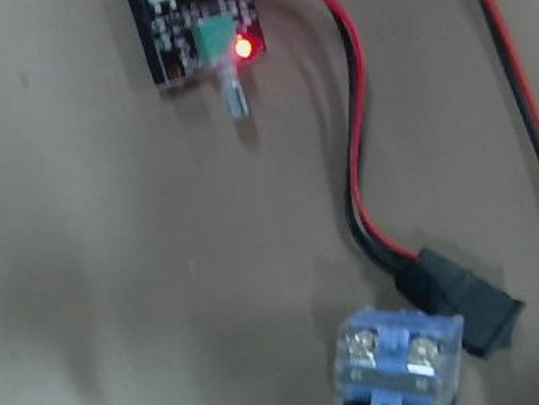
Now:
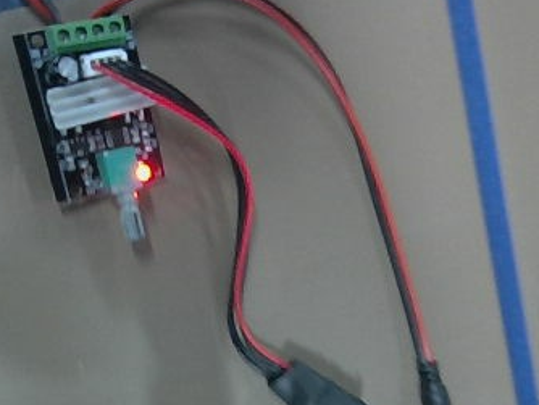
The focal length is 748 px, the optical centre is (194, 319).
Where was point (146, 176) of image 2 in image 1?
[246, 52]
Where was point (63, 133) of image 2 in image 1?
[157, 8]
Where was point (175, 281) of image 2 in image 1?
[285, 167]
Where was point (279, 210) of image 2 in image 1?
[397, 83]
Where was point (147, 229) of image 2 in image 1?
[251, 109]
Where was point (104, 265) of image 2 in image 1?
[208, 153]
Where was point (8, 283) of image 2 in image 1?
[111, 176]
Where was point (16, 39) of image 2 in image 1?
out of view
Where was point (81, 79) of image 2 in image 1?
out of view
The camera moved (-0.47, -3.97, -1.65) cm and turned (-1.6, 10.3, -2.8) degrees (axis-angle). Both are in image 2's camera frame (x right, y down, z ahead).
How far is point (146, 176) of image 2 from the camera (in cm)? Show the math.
Same point in image 1: (246, 52)
Lens distortion: small
Without the rotation = (246, 52) rotated by (1.6, -10.3, 2.8) degrees = (125, 27)
Shift in y = 27 − 176 = -149 px
Pixels from centre = 27 − 319 = -292 px
Depth = (focal length × move down − pixels from centre × move ahead) / shift = (748 × (-3.97) − (-292) × (-1.65)) / (-149) = (-2969.56 − 481.8) / (-149) = -3451.36 / (-149) = 23.2 cm
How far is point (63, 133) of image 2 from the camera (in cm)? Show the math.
Same point in image 1: (157, 8)
Lens distortion: small
Without the rotation = (157, 8) rotated by (1.6, -10.3, 2.8) degrees = (35, -29)
Shift in y = -29 − 133 = -162 px
Pixels from centre = -29 − 319 = -348 px
Depth = (focal length × move down − pixels from centre × move ahead) / shift = (748 × (-3.97) − (-348) × (-1.65)) / (-162) = (-2969.56 − 574.2) / (-162) = -3543.76 / (-162) = 21.9 cm
